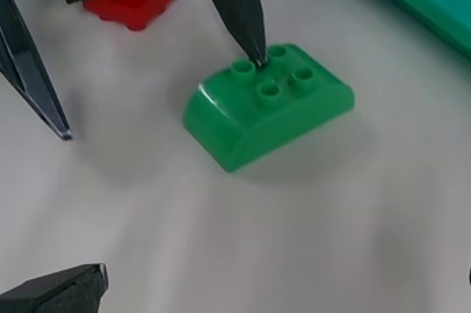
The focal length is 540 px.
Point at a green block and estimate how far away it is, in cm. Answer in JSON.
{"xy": [245, 111], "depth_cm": 19.3}
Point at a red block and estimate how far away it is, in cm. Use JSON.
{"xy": [130, 6], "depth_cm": 23.1}
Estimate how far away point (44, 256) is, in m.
0.185
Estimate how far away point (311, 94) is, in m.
0.201
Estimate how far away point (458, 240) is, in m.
0.192
